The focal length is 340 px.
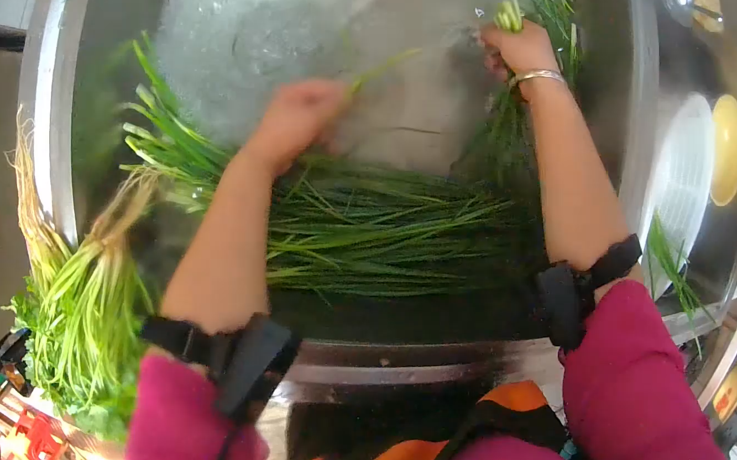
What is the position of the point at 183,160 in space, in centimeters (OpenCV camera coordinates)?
(-19.0, -7.1, 30.6)

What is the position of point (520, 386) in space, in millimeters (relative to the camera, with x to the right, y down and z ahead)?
(132, 135, 249)

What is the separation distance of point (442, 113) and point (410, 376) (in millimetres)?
284

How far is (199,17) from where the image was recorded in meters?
0.263

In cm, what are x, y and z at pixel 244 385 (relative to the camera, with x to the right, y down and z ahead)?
(-7.3, 9.3, 17.7)

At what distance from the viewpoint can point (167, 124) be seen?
29.2 cm

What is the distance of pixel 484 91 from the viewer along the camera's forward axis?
365mm

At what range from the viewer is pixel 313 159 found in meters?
0.335

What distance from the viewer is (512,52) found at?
28.6cm

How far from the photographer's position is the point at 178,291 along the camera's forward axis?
0.702ft

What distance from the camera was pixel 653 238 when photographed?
44.6 cm

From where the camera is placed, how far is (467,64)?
34.3cm

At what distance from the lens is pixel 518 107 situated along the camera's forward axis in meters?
0.331
